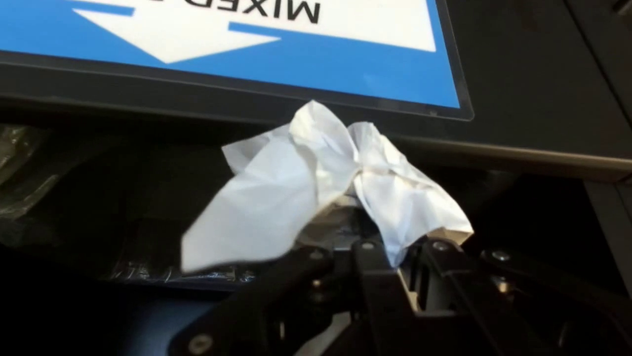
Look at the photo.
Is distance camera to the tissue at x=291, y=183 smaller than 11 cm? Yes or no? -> no
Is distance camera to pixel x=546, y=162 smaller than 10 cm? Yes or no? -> no
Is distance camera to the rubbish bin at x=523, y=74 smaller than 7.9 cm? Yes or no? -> no
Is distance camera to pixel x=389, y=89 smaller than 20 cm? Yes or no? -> yes
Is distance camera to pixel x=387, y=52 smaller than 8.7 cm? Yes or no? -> no
